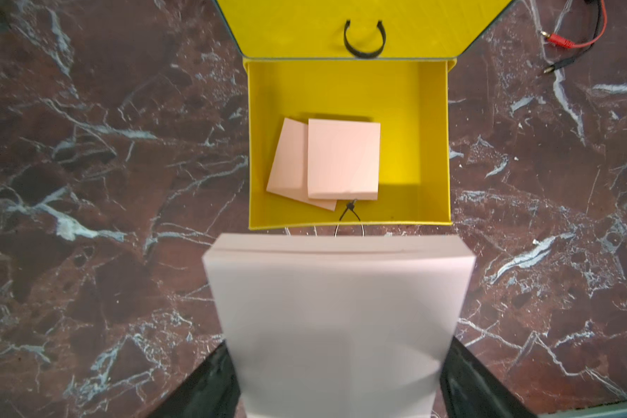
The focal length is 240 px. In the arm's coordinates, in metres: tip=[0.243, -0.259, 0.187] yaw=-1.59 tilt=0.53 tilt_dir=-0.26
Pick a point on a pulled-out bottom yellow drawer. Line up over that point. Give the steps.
Pulled-out bottom yellow drawer: at (432, 141)
Going straight down, the gripper lands at: (338, 339)
Error right in the image ≈ 0.120 m
Error up in the image ≈ 0.119 m
Image right, in the arm's axes = (cos(yaw), sin(yaw)) = (cos(-1.59), sin(-1.59)) = (-0.019, -1.000)
Image up, in the arm's axes = (-sin(yaw), cos(yaw)) = (1.000, -0.019)
Move = error right · image right + error up · image up = 0.120 · (-0.019, -1.000) + 0.119 · (1.000, -0.019) = (0.117, -0.122) m
Goal = tip + move = (0.243, -0.259) + (0.117, -0.122) = (0.360, -0.381) m
Length of the move = √(0.117² + (-0.122)²) = 0.169 m
Lined up already (within 0.02 m)? 0.169 ≥ 0.02, so no
